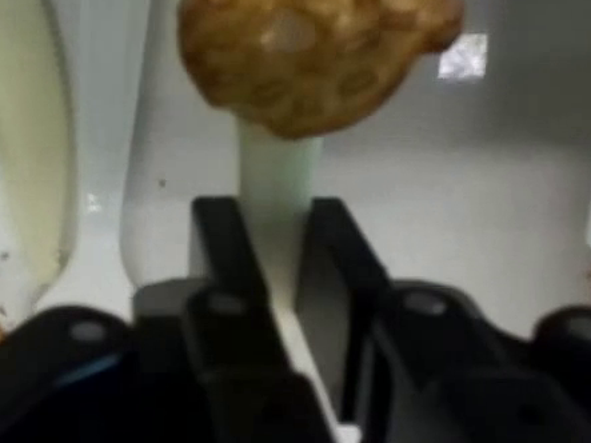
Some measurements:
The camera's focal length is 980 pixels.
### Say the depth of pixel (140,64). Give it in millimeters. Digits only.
184

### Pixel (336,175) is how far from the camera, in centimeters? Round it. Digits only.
20

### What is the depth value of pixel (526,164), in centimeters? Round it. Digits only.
20

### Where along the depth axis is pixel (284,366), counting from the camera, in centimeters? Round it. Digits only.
11

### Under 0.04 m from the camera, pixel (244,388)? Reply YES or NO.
NO

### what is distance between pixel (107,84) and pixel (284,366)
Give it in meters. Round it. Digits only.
0.09

